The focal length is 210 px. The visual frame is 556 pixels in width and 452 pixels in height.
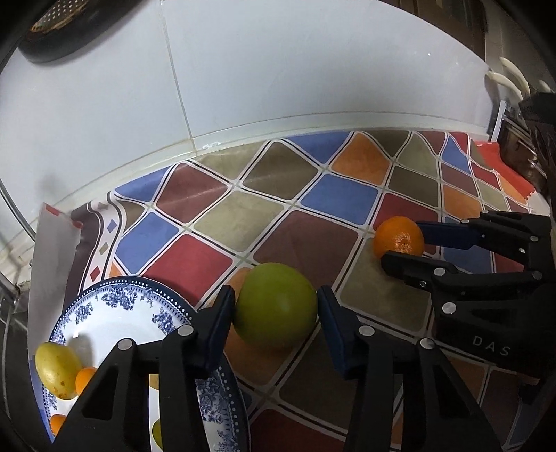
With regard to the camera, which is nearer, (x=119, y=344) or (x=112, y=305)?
(x=119, y=344)

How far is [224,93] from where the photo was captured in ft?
0.631

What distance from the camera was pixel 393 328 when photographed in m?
0.119

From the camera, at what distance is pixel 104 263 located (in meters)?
0.180

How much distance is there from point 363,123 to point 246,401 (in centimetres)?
33.4

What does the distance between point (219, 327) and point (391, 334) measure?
0.359 feet

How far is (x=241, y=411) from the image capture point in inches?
3.31

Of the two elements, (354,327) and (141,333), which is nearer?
(354,327)

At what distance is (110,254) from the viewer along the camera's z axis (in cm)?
18.9

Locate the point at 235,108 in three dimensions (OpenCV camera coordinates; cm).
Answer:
(-4.6, -14.6, 20.9)

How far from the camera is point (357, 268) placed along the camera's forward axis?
0.155 m

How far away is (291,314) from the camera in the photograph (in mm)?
97

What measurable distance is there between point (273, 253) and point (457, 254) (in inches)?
7.00

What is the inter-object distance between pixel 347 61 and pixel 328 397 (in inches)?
13.02

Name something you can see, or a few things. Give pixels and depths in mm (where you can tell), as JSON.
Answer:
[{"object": "big green fruit", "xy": [275, 305], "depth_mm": 97}, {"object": "blue-and-white plate", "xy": [115, 313], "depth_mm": 133}, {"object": "knife block", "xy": [535, 115]}, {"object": "white tiled wall", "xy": [278, 70], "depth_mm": 186}, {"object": "yellow fruit", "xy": [57, 369]}]

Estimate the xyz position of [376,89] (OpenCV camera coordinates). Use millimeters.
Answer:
(142, -206, 222)

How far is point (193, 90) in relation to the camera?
17.9 cm

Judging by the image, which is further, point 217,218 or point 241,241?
point 217,218
